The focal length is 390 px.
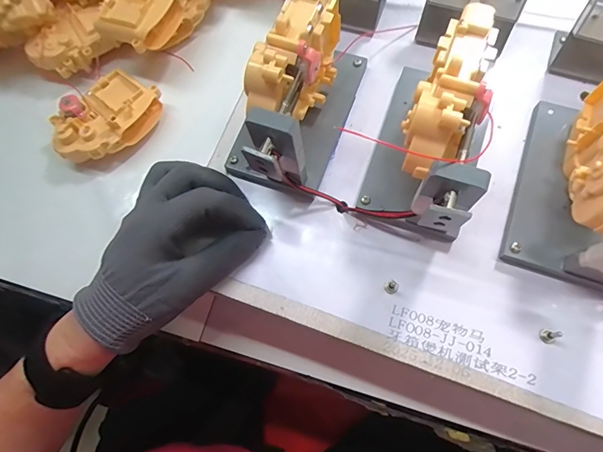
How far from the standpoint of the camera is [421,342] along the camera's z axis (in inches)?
9.57

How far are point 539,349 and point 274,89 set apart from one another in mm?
224

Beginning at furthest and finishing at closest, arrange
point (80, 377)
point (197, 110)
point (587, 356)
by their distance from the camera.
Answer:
point (197, 110) > point (80, 377) > point (587, 356)

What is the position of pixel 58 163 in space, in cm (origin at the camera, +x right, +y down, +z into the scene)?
(-23.1, -5.9, 36.8)

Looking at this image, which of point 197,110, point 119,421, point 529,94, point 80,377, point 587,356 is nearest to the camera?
point 587,356

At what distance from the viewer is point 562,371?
0.232 m

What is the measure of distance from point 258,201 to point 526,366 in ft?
0.662

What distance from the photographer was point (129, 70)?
406 millimetres

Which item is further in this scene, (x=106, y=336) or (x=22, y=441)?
(x=22, y=441)

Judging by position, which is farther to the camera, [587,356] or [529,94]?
[529,94]

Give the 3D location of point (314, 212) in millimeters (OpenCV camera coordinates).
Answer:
(9, -9, 275)

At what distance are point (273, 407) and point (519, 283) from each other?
0.445 metres

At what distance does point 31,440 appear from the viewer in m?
0.273

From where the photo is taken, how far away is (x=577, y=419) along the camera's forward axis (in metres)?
0.224

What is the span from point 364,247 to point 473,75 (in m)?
0.122

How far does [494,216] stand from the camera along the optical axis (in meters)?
0.265

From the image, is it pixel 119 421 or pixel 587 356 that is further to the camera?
pixel 119 421

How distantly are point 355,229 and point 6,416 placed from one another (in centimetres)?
26.8

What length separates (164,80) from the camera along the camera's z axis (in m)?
0.403

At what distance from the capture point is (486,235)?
26.1cm

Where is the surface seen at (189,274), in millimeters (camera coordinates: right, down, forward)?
(-71, 31, 247)

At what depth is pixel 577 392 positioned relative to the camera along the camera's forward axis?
227 mm

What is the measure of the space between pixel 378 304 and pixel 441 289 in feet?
0.139
